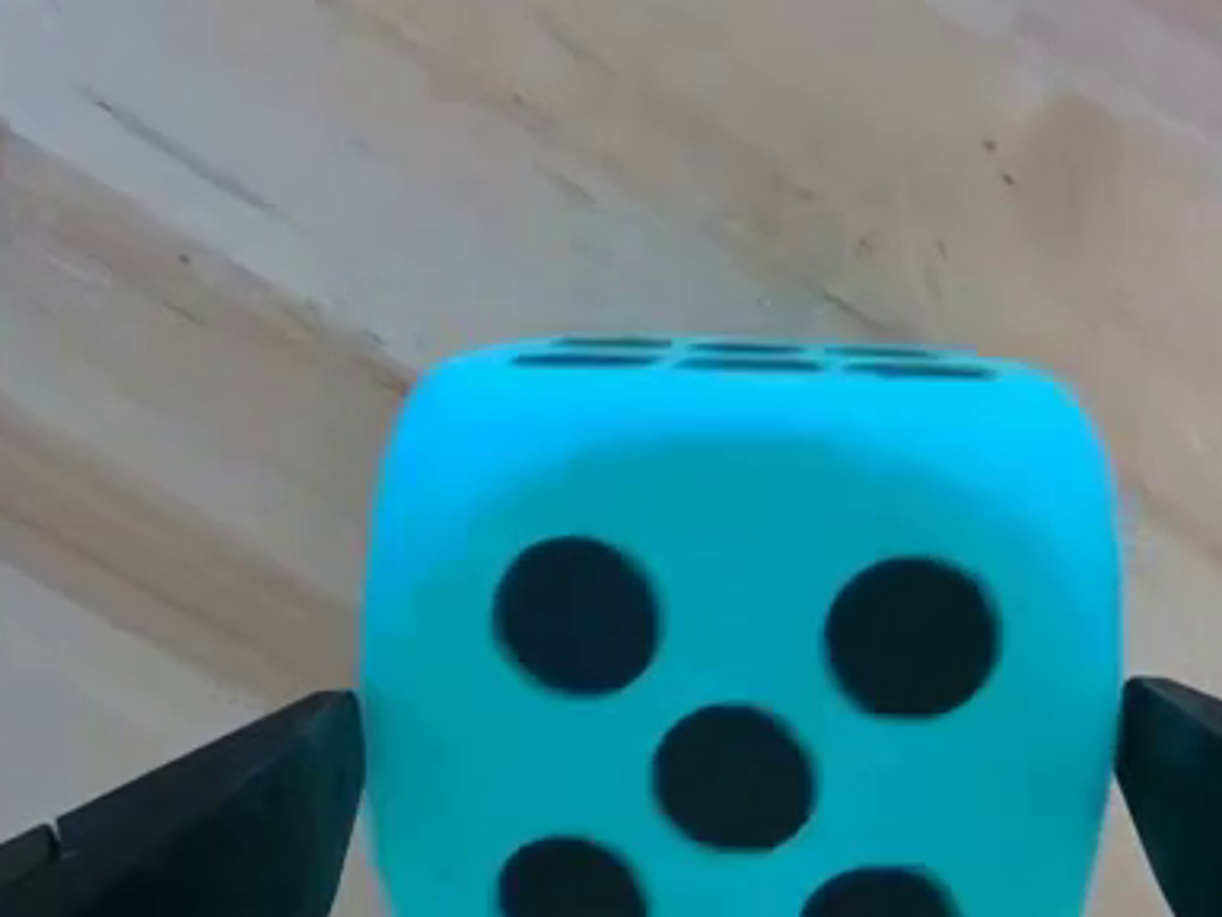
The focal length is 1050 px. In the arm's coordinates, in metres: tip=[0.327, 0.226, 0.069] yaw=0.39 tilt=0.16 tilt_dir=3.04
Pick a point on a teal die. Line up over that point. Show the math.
Teal die: at (736, 749)
Going straight down, the gripper lands at: (769, 745)
Offset right in the image ≈ -0.003 m
Offset up in the image ≈ 0.000 m
Image right, in the arm's axes = (cos(yaw), sin(yaw)) = (cos(0.39), sin(0.39)) = (0.925, 0.380)
Image up, in the arm's axes = (-sin(yaw), cos(yaw)) = (-0.380, 0.925)
Move = offset right · image right + offset up · image up = -0.003 · (0.925, 0.380) + 0.000 · (-0.380, 0.925) = (-0.003, -0.001) m
Target = tip + move = (0.327, 0.226) + (-0.003, -0.001) = (0.324, 0.225) m
Distance to move = √((-0.003)² + (-0.001)²) = 0.003 m
Lined up before moving (within 0.02 m)? 0.003 < 0.02, so yes
